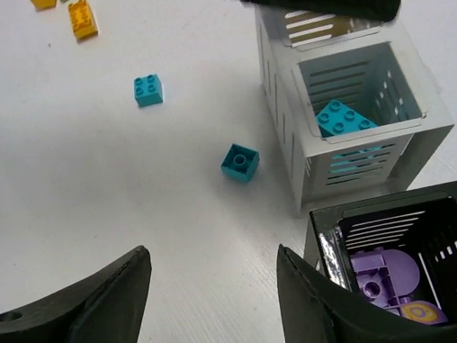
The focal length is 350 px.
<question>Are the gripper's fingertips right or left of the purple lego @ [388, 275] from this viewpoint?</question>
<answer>left</answer>
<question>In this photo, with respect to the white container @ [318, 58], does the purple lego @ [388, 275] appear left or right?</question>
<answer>right</answer>
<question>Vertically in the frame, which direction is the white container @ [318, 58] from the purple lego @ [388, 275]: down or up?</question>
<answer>up</answer>
